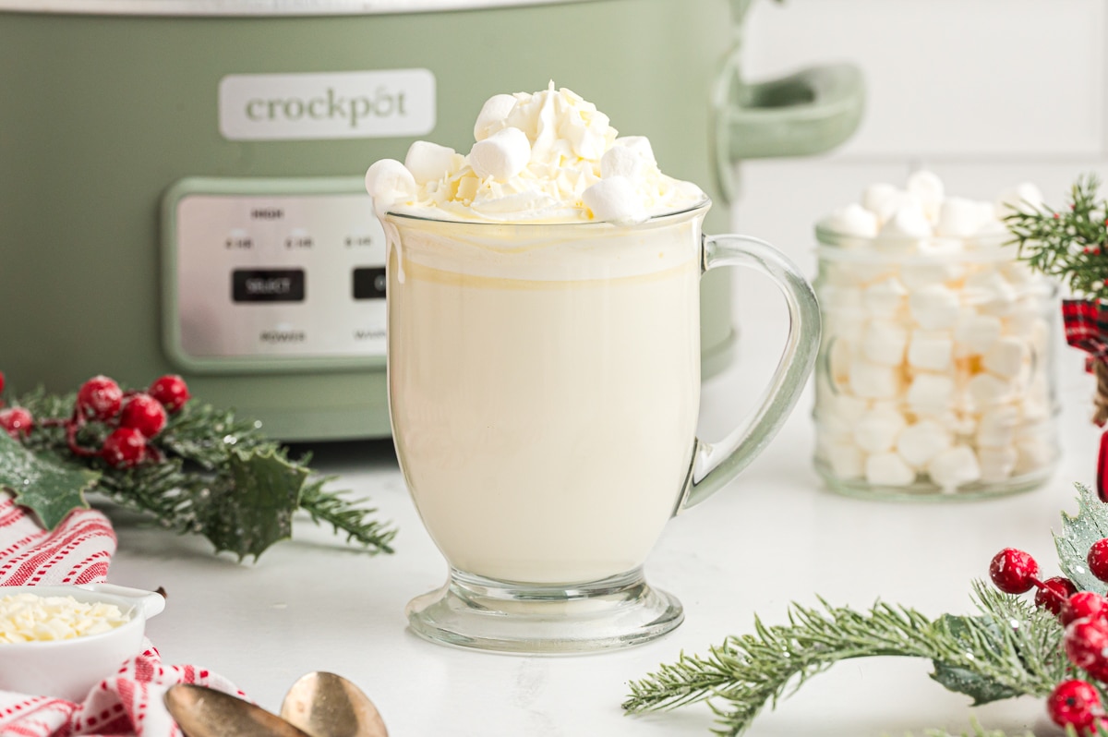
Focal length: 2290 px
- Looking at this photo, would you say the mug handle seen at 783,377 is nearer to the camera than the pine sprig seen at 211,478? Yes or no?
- Yes.
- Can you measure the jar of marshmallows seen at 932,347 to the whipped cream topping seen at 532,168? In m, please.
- ~0.223 meters.
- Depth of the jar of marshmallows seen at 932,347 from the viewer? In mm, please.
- ~807 millimeters.
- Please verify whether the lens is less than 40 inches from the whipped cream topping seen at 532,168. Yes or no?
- Yes.
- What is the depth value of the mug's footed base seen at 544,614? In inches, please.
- ~26.2 inches.
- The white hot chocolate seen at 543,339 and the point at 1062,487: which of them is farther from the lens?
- The point at 1062,487.
